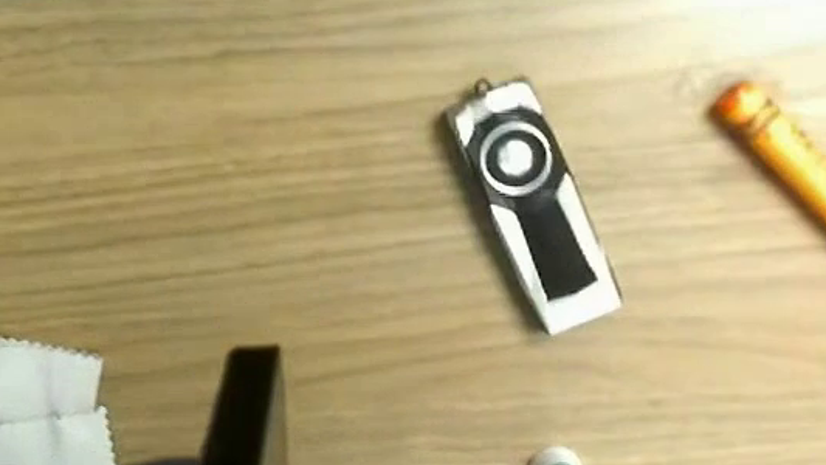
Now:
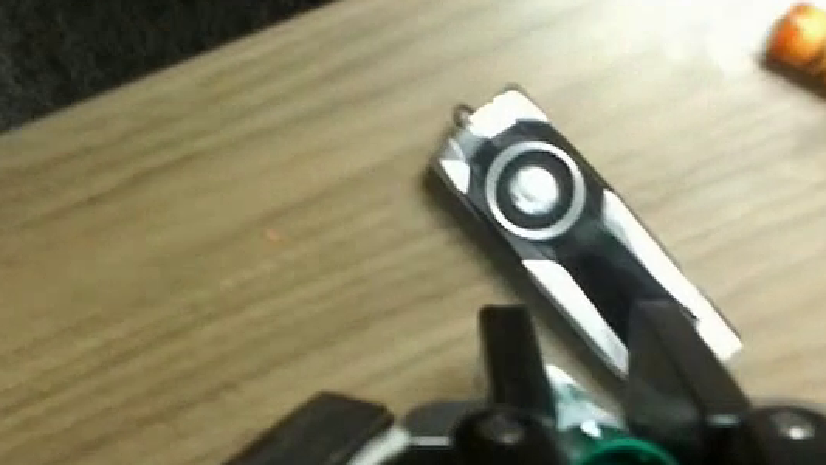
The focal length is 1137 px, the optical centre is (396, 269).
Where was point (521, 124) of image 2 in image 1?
[521, 109]
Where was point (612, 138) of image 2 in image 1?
[582, 133]
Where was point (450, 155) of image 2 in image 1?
[463, 113]
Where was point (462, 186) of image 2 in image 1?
[465, 139]
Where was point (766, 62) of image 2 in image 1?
[710, 113]
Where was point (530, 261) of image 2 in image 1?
[495, 205]
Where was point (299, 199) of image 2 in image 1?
[340, 105]
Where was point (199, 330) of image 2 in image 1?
[237, 180]
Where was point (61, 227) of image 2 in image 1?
[152, 70]
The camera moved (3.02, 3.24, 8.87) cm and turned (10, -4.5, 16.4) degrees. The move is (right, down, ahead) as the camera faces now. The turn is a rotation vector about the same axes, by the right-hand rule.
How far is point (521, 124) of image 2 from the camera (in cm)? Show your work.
Match in image 1: (521, 109)
Lens distortion: small
With the camera's turn undone = (521, 109) rotated by (-10, 4.5, -16.4) degrees = (587, 264)
Parallax in y = 264 - 124 = 140 px
Pixels from centre = 264 - 269 = -5 px
Depth = (focal length × move down - pixels from centre × move ahead) / parallax = (1137 × 3.24 - (-5) × 8.87) / 140 = (3683.88 - (-44.35)) / 140 = 3728.23 / 140 = 26.6 cm
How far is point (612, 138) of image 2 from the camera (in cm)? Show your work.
Match in image 1: (582, 133)
Lens distortion: small
With the camera's turn undone = (582, 133) rotated by (-10, 4.5, -16.4) degrees = (654, 269)
Parallax in y = 269 - 138 = 131 px
Pixels from centre = 269 - 269 = 0 px
Depth = (focal length × move down - pixels from centre × move ahead) / parallax = (1137 × 3.24 - 0 × 8.87) / 131 = (3683.88 - 0) / 131 = 3683.88 / 131 = 28.1 cm
